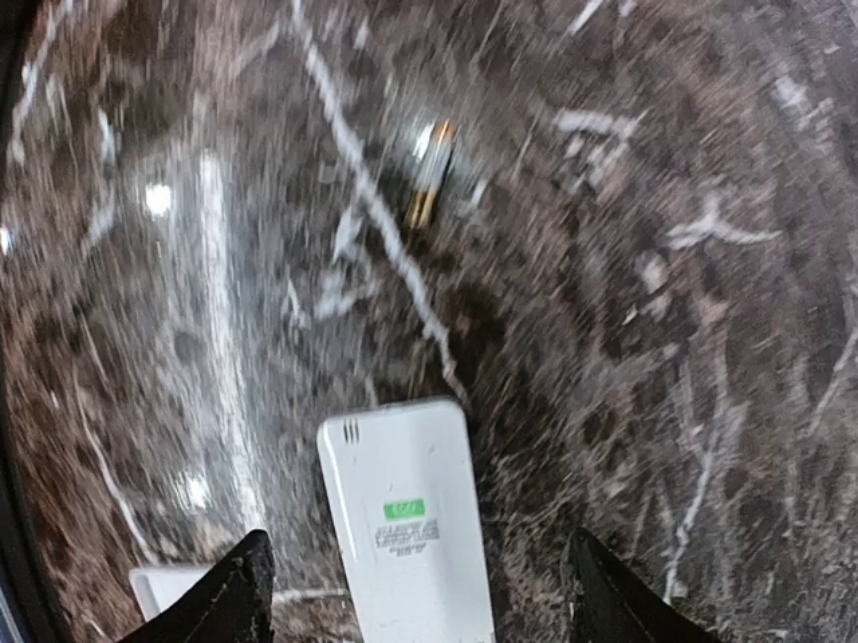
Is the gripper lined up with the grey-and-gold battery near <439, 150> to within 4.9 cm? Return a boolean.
False
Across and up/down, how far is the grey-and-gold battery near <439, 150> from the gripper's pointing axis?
Right: 0.008 m; up: 0.074 m.
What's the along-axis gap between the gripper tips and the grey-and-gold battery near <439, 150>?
~0.127 m.
